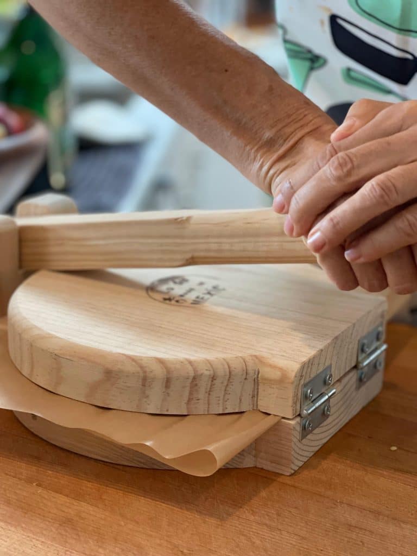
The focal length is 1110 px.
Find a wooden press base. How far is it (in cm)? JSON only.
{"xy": [256, 455], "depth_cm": 70.2}
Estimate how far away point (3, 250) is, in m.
0.823
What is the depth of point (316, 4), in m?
0.864
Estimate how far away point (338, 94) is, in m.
0.921
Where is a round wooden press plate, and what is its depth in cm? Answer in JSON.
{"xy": [186, 334], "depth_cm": 71.9}
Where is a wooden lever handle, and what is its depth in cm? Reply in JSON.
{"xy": [156, 240], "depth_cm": 78.8}
